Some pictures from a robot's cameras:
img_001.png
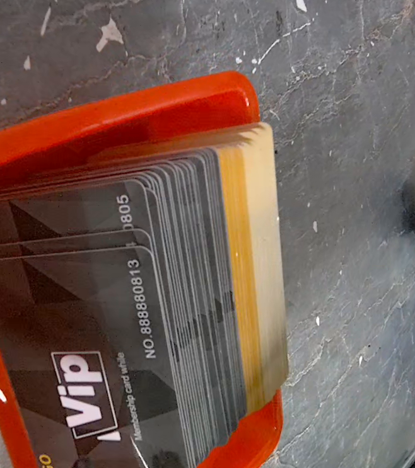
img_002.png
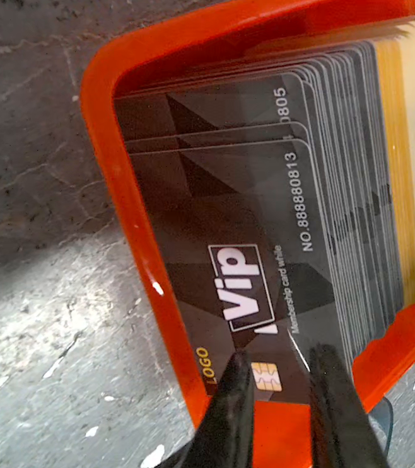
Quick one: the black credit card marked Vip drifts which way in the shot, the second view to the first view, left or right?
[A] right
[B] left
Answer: B
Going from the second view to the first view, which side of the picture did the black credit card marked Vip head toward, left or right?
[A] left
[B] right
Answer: A
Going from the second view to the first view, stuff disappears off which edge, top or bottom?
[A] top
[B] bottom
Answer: B
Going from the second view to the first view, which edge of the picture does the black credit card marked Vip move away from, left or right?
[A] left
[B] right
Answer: B
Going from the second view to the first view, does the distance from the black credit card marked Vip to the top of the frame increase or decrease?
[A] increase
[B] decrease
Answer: A
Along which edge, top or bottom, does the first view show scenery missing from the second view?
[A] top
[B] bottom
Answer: A
